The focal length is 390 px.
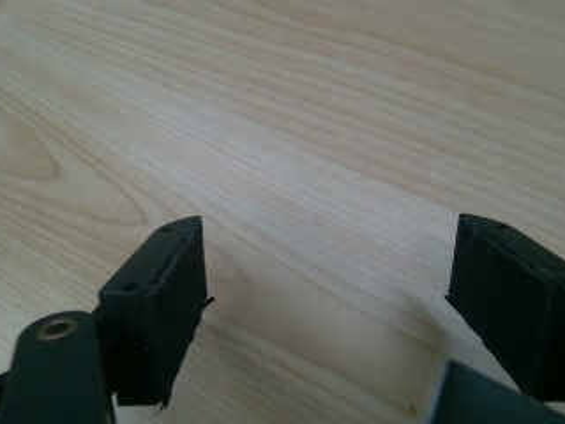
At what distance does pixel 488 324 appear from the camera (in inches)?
3.12

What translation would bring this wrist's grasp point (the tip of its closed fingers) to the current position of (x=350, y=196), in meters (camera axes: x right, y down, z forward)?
(0.011, -0.012, 0.023)

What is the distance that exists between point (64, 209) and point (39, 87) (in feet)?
0.212

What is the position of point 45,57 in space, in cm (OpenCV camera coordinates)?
(-10.5, -6.8, 17.2)

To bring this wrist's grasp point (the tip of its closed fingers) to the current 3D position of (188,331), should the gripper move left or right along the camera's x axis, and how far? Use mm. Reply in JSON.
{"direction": "left", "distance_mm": 33}

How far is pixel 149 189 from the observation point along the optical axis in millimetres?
137

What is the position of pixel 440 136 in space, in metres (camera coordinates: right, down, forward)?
(0.062, -0.029, 0.148)

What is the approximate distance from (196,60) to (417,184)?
109 millimetres

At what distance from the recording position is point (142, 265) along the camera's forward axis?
7.2cm

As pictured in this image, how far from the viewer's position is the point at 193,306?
0.085 meters

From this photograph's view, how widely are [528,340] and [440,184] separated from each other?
0.078 metres

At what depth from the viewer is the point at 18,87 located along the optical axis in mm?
163

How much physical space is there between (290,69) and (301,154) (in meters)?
0.047

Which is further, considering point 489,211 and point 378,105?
point 378,105

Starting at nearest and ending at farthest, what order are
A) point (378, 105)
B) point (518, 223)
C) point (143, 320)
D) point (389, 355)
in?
point (143, 320)
point (389, 355)
point (518, 223)
point (378, 105)

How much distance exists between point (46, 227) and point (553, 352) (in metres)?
0.143

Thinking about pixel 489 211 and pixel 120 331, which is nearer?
pixel 120 331

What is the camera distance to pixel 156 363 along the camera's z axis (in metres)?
0.066

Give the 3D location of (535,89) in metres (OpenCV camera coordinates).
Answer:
(0.109, -0.053, 0.160)

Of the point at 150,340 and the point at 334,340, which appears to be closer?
the point at 150,340

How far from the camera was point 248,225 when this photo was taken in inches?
5.09

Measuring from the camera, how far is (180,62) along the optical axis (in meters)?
0.170

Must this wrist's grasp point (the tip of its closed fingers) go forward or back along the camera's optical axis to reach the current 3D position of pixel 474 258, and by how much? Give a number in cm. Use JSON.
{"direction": "back", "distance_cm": 2.8}

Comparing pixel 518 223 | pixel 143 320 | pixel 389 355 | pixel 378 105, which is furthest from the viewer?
pixel 378 105

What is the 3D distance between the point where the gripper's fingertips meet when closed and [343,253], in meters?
0.016

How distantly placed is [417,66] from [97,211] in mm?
143

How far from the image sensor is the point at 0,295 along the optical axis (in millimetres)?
119
